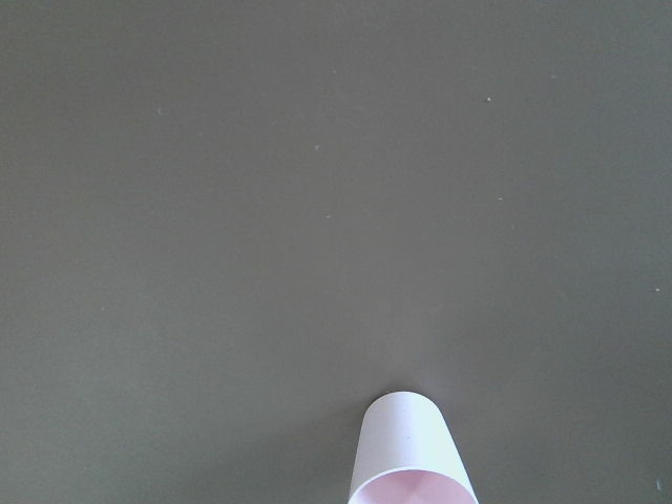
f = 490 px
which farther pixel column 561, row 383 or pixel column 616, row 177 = Pixel column 561, row 383.
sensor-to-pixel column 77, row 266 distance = 33 cm.
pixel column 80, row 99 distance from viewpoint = 29 cm.
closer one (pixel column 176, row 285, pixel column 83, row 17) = Pixel column 83, row 17.
